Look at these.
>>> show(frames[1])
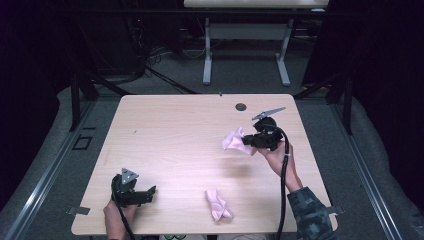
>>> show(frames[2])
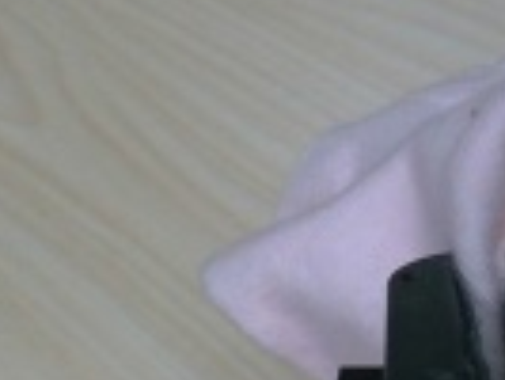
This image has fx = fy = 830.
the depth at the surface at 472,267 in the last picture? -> It's roughly 9.6 cm from the lens.
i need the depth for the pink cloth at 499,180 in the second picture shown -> The depth is 9.9 cm.
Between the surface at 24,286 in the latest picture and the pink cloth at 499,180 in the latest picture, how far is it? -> About 22.7 cm apart.
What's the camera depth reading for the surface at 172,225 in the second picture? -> I'd say 29.0 cm.
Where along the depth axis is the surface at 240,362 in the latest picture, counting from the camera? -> 25.6 cm from the camera.
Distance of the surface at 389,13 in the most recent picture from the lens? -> Roughly 30.6 cm.
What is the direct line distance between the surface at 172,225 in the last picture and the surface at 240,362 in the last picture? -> Approximately 5.8 cm.
